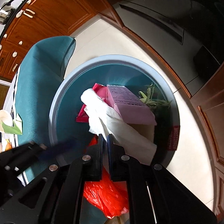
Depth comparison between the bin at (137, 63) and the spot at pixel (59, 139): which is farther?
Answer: The spot at pixel (59, 139).
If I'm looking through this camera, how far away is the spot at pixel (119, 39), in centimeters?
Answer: 68.5 cm.
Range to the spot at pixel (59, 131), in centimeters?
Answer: 20.9 cm.
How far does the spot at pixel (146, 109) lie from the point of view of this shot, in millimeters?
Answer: 126 mm.
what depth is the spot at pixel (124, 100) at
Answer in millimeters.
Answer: 139 mm.
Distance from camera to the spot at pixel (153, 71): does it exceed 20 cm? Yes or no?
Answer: No.
